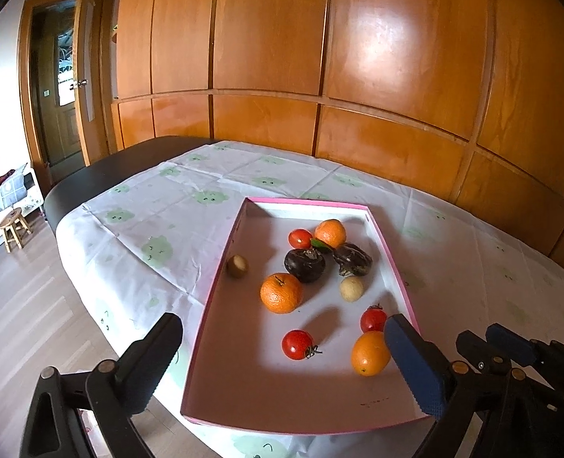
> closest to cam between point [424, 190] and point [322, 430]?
point [322, 430]
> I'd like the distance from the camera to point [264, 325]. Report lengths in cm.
21.1 cm
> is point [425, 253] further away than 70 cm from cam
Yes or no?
no
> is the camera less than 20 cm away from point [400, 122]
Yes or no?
no
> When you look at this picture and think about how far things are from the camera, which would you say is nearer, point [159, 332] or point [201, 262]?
point [159, 332]
